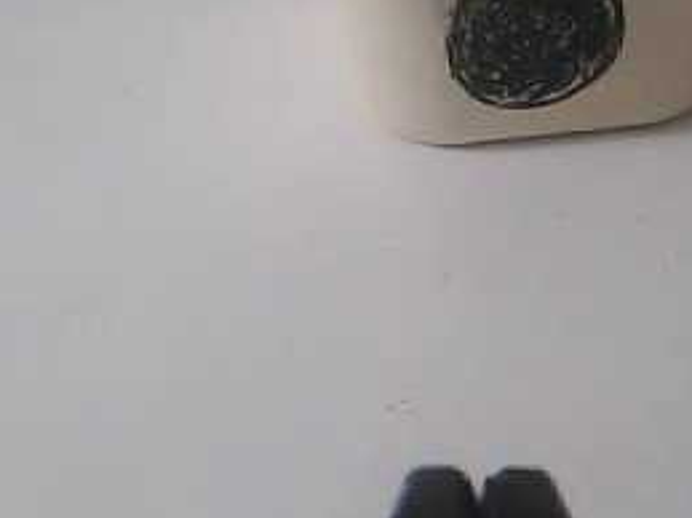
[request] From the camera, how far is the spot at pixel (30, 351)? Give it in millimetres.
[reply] It's about 487 millimetres away.
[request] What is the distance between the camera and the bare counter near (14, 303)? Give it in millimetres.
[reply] It's about 515 millimetres away.
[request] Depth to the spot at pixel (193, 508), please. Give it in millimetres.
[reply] Around 405 millimetres.
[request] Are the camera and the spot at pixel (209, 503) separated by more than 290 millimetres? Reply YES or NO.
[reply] YES
